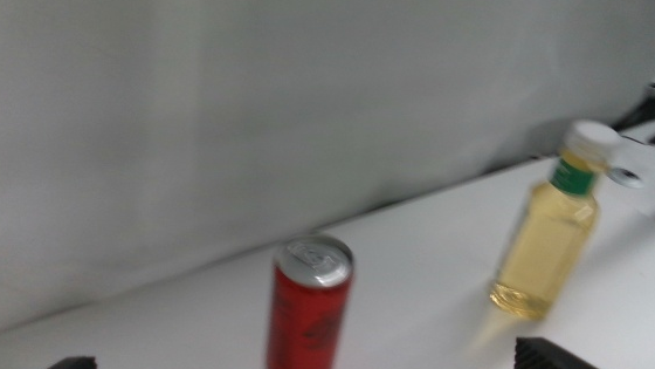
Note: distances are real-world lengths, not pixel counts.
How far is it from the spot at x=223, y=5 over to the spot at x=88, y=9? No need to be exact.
approximately 0.09m
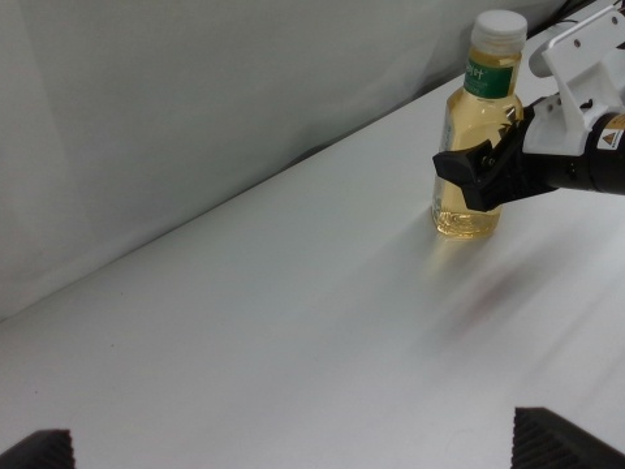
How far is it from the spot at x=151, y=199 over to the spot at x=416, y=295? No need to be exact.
approximately 0.25m
